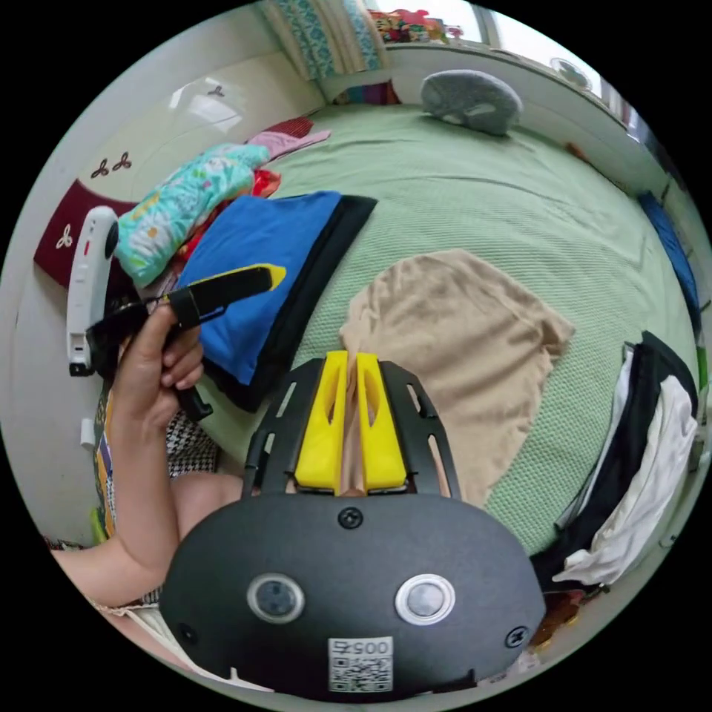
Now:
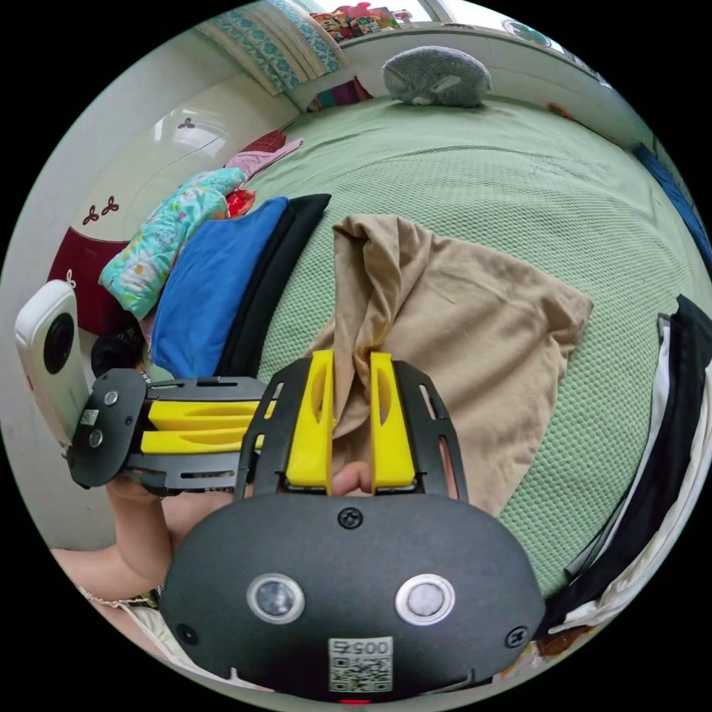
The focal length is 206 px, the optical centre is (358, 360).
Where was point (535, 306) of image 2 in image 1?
[536, 325]
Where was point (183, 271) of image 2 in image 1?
[216, 242]
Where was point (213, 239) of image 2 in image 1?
[251, 215]
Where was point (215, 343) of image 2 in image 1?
[264, 320]
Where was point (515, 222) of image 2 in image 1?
[527, 260]
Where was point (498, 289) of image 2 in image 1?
[514, 309]
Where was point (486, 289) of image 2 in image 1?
[506, 307]
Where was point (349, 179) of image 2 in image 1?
[390, 187]
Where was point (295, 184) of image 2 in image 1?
[328, 177]
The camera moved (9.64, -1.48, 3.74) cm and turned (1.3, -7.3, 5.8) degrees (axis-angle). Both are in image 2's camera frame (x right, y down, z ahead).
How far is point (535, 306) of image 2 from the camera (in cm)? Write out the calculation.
Same point in image 1: (536, 325)
Lens distortion: too large to triangulate
Depth: about 15.6 cm
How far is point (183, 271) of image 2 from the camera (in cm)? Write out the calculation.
Same point in image 1: (216, 242)
Lens distortion: too large to triangulate
Depth: about 29.6 cm
